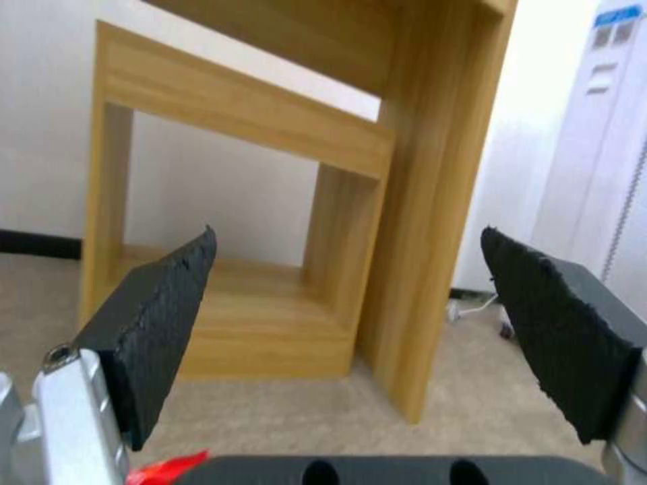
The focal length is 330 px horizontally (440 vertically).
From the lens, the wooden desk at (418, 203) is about 30.2 in away.
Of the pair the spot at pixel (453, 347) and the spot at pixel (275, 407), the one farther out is the spot at pixel (453, 347).
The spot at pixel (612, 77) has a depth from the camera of 39.6 in.
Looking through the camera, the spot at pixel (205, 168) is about 41.6 in away.
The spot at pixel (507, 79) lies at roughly 56.5 in from the camera.
